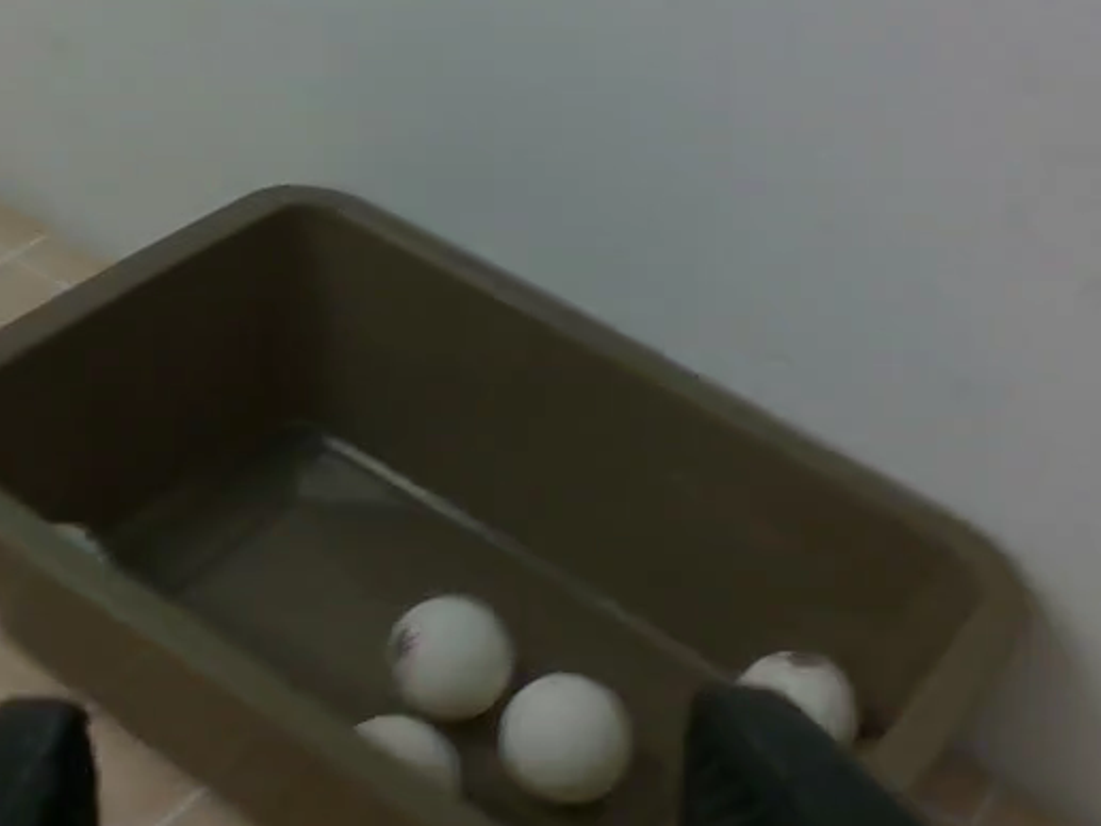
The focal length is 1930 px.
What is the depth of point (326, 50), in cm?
69.9
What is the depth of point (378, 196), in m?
0.71
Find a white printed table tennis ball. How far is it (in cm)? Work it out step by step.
Position in the image: (454, 656)
Edges: (431, 599), (470, 716)
Size in the image = √((470 − 431)² + (716 − 599)²) = 123 px
Actual size ≈ 3.9 cm
Distance from the camera = focal length × actual size ÷ size in the image = 1930 × 3.9 ÷ 123 = 61.2 cm
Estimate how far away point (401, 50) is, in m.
0.68
